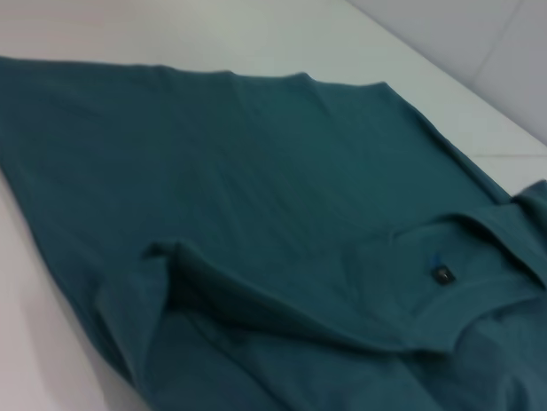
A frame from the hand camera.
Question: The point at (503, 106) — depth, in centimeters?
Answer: roughly 91.7 centimeters

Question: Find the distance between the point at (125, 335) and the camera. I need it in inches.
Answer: roughly 10.3 inches

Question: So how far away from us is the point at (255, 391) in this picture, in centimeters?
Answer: roughly 26.6 centimeters

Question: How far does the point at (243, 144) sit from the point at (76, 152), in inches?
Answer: roughly 5.9 inches

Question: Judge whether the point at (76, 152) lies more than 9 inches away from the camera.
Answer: yes

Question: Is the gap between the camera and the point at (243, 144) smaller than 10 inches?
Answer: no

